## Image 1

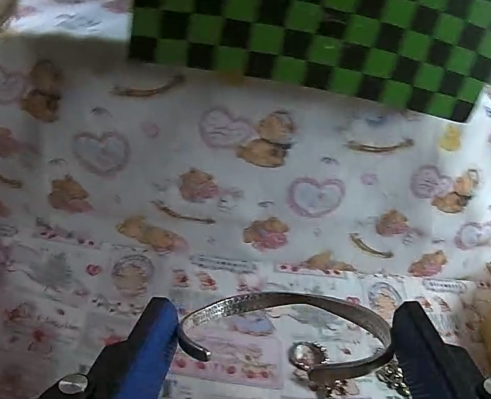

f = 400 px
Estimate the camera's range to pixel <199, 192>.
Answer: approximately 23.9 centimetres
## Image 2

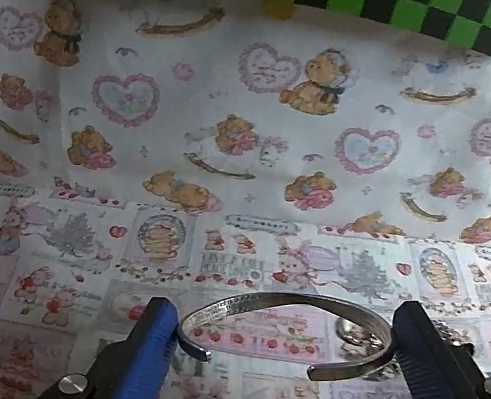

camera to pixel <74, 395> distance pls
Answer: approximately 7.2 centimetres
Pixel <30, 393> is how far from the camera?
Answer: approximately 14.7 centimetres
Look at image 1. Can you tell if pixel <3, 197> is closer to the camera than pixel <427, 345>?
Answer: no
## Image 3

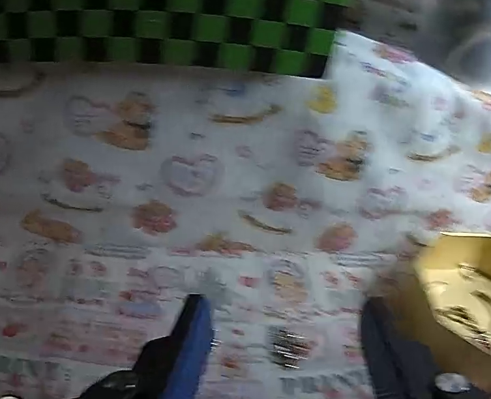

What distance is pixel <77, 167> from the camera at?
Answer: approximately 22.7 centimetres
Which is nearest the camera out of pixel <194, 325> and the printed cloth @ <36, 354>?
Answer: pixel <194, 325>
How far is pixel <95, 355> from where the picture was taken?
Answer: approximately 19.8 centimetres
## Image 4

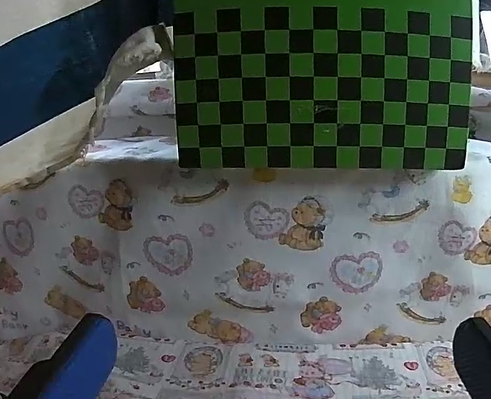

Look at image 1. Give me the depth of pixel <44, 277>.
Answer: approximately 23.0 centimetres
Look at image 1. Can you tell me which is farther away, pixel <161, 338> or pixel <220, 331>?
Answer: pixel <220, 331>
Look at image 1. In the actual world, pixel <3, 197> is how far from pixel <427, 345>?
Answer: approximately 26.4 centimetres
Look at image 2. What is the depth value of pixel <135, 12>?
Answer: approximately 16.4 centimetres
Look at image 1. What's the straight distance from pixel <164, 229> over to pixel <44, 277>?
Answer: approximately 8.6 centimetres
